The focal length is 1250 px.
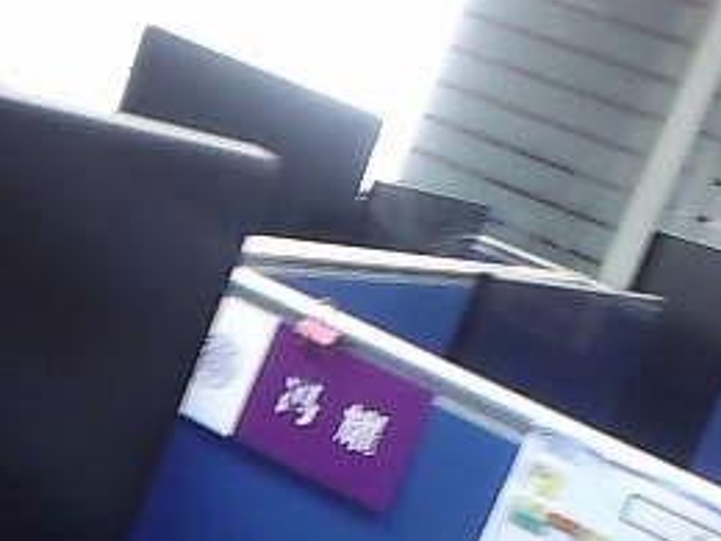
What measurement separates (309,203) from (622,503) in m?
0.754

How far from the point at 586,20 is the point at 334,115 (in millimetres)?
790

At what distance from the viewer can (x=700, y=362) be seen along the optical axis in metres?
1.692

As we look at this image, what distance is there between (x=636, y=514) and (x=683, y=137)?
52.50 inches

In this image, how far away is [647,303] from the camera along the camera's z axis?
1.549 meters

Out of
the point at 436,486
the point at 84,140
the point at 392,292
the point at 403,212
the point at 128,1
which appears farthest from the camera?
the point at 128,1

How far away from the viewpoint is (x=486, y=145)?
2.101m

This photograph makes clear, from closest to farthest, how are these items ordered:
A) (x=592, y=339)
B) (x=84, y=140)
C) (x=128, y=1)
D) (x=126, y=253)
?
(x=84, y=140) → (x=126, y=253) → (x=592, y=339) → (x=128, y=1)

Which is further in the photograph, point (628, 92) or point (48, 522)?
point (628, 92)

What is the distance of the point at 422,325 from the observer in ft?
3.474

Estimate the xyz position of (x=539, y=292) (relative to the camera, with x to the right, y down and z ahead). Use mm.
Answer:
(163, 21, 1156)

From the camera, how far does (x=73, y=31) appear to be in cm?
247.6

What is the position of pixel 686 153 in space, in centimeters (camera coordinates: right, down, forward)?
(49.5, -17.5, 195.3)

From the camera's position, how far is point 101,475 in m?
0.553

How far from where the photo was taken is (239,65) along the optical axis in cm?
135.7

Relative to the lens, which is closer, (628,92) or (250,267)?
(250,267)

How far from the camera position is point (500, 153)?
208.7 centimetres

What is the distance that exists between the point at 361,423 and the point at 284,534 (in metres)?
0.091

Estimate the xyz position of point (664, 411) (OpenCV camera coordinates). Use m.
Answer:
(0.408, 0.190, 1.690)

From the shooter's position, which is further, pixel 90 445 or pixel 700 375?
pixel 700 375

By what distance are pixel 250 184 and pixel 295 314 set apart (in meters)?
0.246

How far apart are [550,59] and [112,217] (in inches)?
65.70

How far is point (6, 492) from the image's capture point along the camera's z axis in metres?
0.493
